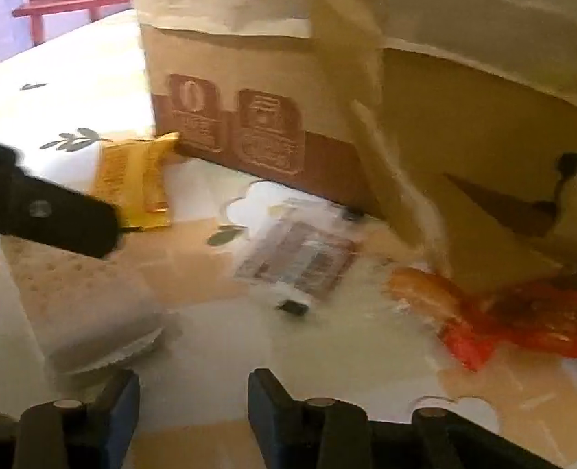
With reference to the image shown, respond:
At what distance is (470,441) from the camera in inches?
3.19

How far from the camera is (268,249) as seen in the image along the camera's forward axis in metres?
0.23

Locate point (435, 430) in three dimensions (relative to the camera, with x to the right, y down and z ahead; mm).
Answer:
(27, 34, 84)

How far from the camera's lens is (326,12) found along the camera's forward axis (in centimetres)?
19.4

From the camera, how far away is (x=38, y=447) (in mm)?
69

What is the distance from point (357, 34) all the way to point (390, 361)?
0.12 m

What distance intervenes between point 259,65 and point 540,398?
0.613 feet

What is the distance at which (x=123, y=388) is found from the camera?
106mm

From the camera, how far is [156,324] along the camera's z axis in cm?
17.6

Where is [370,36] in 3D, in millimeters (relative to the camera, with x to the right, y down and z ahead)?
(35, -78, 193)

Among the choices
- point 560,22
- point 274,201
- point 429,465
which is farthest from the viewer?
point 274,201

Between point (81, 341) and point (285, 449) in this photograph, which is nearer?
point (285, 449)

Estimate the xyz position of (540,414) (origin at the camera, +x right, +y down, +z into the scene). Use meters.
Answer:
(0.097, 0.064, 0.168)

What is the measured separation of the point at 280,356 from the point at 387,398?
0.138ft

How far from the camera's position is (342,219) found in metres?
0.25

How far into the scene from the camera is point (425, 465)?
76 millimetres

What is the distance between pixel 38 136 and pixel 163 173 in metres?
0.11

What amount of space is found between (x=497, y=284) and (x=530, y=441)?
5.8 cm

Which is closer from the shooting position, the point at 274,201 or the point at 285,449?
the point at 285,449

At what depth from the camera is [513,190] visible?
204 mm

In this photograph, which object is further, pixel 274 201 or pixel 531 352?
pixel 274 201

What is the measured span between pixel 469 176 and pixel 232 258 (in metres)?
0.11

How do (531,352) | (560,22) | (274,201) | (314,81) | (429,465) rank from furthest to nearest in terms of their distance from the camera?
1. (274,201)
2. (314,81)
3. (531,352)
4. (560,22)
5. (429,465)
